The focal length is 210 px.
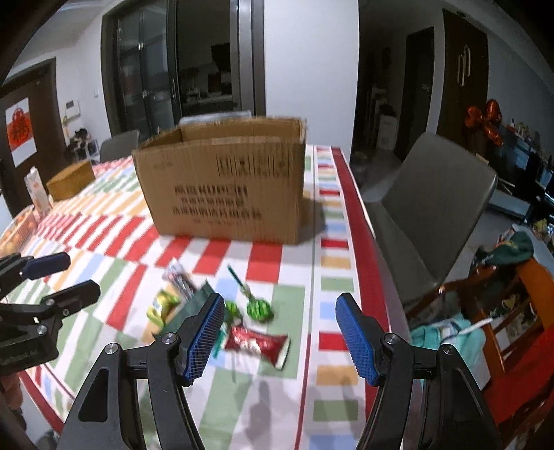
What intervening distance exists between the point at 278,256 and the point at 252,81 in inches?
57.67

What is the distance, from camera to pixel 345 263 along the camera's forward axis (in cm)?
27.5

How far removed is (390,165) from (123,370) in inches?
122.68

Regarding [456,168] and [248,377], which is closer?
[248,377]

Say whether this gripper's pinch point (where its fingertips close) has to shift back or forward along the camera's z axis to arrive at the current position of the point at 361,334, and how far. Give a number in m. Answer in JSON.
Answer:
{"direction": "back", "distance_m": 0.049}

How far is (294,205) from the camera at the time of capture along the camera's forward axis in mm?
252

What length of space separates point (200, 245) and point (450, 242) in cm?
61.3

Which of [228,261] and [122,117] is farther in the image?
[122,117]

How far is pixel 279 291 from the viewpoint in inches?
9.69

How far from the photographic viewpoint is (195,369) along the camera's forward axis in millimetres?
68

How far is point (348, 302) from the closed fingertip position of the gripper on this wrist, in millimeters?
43

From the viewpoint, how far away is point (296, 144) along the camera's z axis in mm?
203

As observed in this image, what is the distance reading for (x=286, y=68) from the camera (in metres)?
1.037

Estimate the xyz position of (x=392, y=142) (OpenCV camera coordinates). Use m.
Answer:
(1.840, -1.579, 2.911)

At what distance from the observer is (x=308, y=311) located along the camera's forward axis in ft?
0.737

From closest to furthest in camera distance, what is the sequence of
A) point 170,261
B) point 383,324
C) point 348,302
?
point 348,302 → point 383,324 → point 170,261

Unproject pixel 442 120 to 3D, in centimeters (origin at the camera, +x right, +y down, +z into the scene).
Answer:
(175.5, -127.2, 154.4)

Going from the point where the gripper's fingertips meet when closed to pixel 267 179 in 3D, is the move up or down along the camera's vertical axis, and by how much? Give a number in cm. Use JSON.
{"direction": "up", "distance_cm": 10.3}

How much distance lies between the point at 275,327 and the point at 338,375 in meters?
0.083

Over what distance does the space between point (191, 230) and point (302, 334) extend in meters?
0.217

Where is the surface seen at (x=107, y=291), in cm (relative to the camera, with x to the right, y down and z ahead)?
(-25.6, 7.9, 23.2)

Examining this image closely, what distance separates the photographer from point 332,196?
0.406 metres

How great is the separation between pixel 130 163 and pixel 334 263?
0.871m

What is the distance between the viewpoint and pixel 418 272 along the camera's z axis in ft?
1.836

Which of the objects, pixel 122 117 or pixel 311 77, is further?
pixel 122 117

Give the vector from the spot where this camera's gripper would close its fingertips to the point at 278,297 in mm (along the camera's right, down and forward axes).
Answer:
(-3, 32, 111)

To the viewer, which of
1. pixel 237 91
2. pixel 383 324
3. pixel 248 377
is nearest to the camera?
pixel 248 377
